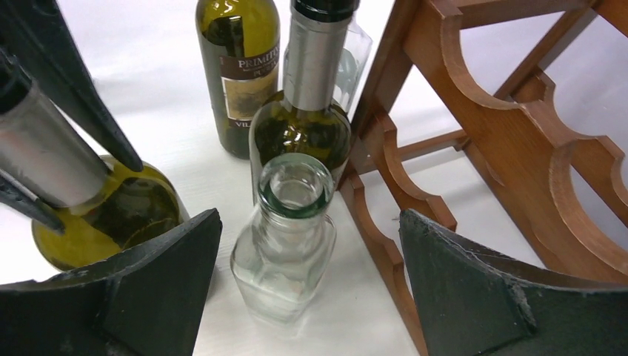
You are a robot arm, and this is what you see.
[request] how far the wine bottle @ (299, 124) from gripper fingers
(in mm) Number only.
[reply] 68
